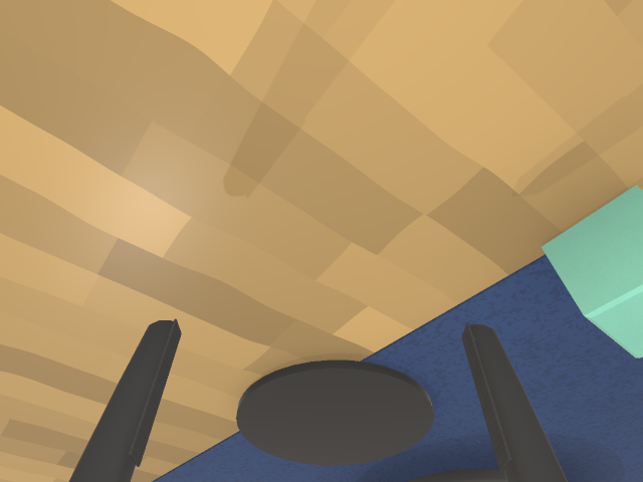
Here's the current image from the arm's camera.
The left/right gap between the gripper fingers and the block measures 79 millimetres to the right.
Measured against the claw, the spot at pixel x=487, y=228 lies right.
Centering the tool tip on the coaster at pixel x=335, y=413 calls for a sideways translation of 6 millimetres to the right.
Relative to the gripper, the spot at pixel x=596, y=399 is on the right.
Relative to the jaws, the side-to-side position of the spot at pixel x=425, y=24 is 23 millimetres to the right.
